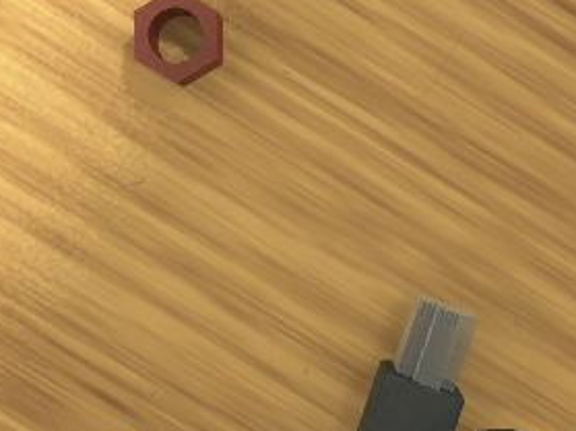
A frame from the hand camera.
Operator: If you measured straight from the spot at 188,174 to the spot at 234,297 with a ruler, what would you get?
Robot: About 1.1in
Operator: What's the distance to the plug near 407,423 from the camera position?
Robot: About 5.4in
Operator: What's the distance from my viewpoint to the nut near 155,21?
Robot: About 5.4in
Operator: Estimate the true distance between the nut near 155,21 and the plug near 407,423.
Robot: About 3.6in
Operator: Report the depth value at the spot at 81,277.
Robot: About 5.8in
